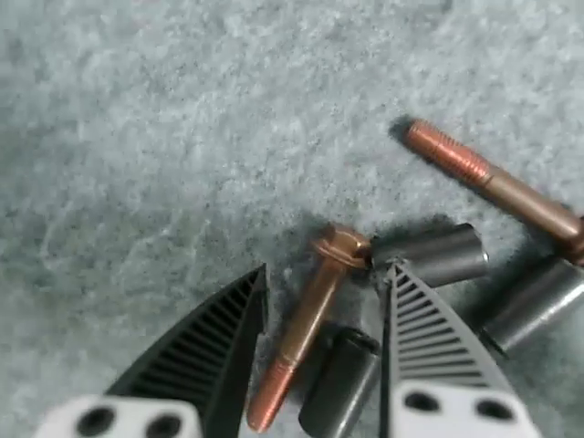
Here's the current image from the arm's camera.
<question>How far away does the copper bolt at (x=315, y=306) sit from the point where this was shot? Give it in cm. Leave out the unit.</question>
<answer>11.8</answer>
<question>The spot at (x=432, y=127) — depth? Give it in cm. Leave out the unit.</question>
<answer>11.3</answer>
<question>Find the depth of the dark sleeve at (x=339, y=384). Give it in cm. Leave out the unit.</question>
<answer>11.7</answer>
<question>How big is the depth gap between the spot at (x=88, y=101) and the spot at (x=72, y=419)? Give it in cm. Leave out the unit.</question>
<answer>4.5</answer>
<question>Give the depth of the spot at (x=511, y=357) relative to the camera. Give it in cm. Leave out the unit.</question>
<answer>11.9</answer>
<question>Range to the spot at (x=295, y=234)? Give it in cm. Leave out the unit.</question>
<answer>11.9</answer>
